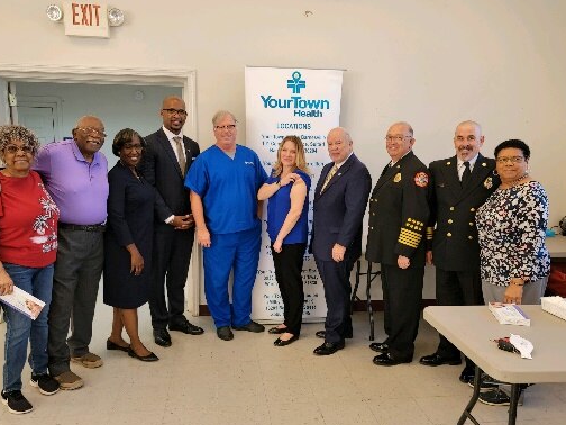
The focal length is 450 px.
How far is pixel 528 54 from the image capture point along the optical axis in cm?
392

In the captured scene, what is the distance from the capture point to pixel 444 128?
3876mm

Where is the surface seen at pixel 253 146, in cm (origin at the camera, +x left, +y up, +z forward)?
(23, 51, 351)

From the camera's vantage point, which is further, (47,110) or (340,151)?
(47,110)

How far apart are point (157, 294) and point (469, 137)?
2283 mm

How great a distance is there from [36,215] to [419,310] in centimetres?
238

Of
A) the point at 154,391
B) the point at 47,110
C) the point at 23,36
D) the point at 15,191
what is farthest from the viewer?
the point at 47,110

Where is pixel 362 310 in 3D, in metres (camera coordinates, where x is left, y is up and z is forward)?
(-0.71, -0.89, 4.05)

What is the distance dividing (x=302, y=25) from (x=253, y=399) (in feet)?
9.09

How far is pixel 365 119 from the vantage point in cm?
377

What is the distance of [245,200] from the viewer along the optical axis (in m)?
3.23

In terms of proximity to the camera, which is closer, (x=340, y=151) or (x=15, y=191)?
(x=15, y=191)

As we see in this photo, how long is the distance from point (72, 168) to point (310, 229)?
6.18 ft

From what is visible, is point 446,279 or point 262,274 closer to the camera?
point 446,279

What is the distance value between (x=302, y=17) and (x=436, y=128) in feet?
4.69

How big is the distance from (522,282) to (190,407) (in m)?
1.89

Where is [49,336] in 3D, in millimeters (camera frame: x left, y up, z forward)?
(1366, -727, 2551)

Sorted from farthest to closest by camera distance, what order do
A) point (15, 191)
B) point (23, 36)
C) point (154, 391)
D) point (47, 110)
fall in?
point (47, 110) > point (23, 36) > point (154, 391) > point (15, 191)

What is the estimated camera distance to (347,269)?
315 centimetres

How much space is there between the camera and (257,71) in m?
3.41

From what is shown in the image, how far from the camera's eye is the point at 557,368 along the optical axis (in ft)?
4.95

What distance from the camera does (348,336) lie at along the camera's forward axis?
11.3 ft

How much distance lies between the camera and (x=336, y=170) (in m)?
3.01
